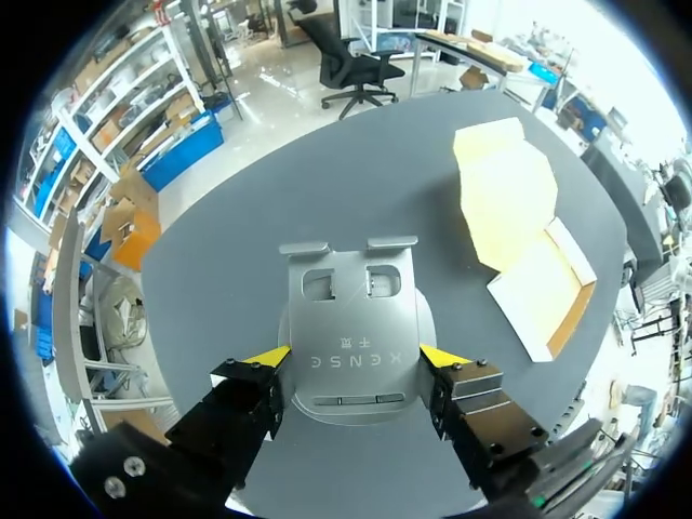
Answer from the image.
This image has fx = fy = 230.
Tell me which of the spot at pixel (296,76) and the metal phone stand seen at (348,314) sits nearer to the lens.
metal phone stand seen at (348,314)
